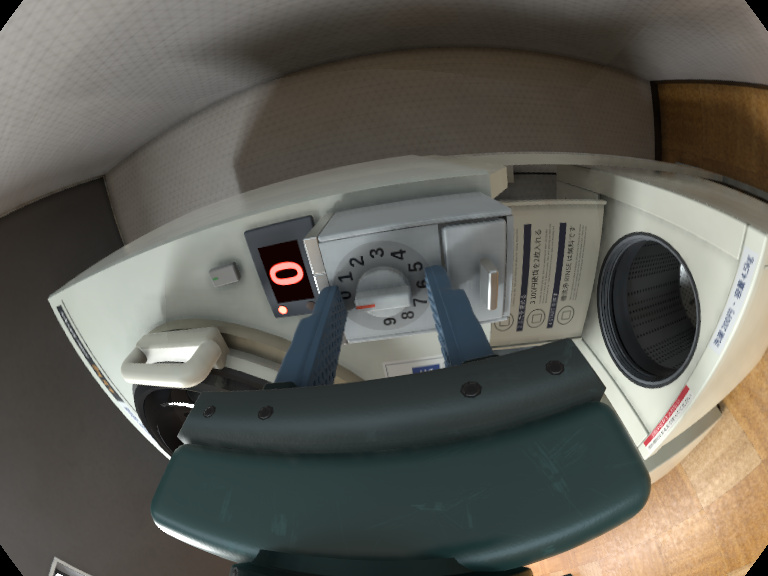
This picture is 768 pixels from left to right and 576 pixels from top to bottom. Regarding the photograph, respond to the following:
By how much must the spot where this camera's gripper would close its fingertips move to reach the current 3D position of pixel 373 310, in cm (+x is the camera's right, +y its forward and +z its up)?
(-0.5, -1.1, -1.0)

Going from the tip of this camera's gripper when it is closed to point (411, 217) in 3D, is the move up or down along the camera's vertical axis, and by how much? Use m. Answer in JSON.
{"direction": "up", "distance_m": 0.038}

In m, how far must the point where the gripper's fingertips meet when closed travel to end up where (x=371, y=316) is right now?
0.02

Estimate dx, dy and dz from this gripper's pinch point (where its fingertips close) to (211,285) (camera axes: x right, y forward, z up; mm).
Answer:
(-155, 64, 4)

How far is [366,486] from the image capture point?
41mm

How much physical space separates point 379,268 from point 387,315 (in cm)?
2.8

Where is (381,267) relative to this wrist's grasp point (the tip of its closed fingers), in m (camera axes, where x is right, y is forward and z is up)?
(-0.001, -0.008, 0.013)

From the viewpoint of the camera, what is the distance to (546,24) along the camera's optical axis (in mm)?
394

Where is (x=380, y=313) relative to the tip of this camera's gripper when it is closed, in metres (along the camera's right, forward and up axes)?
(-0.002, 0.000, -0.012)

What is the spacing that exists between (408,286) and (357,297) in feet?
0.09

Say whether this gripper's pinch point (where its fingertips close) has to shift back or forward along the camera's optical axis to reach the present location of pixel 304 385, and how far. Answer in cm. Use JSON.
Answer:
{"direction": "back", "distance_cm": 6.6}

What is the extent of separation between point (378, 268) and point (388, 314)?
27 mm

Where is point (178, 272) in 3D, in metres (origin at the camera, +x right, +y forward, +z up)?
(-0.192, 0.210, 0.014)

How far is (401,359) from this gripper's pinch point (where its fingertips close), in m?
0.12

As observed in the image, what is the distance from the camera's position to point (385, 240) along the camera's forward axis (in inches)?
5.53

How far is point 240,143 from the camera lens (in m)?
0.78

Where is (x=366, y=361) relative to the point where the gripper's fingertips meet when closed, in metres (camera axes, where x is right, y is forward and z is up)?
(-0.017, 0.102, -0.067)

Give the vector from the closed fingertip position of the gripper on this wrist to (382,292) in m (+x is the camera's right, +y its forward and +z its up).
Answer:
(-0.001, -0.011, 0.000)

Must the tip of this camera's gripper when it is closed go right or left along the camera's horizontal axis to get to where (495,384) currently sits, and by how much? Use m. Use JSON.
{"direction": "right", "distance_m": 0.024}

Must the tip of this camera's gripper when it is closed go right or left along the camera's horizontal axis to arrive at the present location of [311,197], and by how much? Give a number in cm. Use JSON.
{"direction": "left", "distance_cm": 5.2}
